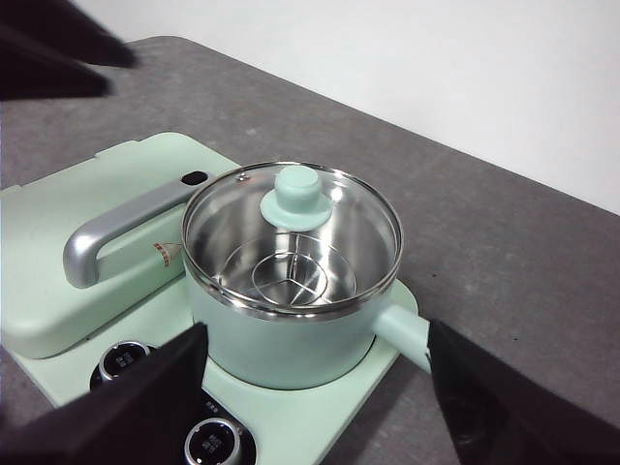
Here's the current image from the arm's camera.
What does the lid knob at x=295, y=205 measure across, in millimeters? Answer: ~43 millimeters.
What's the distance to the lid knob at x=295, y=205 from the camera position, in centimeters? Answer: ~28.2 centimeters.
